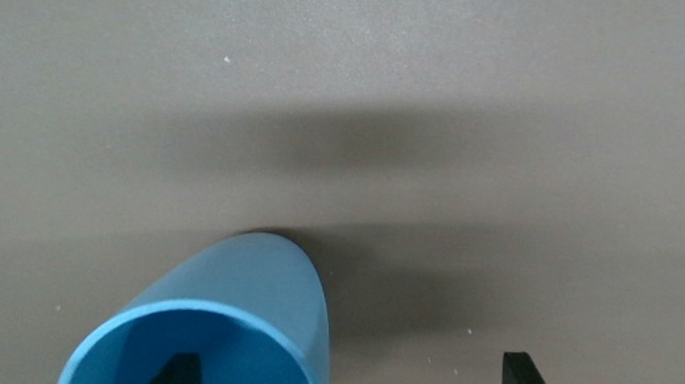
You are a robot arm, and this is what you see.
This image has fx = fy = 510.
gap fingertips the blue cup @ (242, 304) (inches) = 1.7
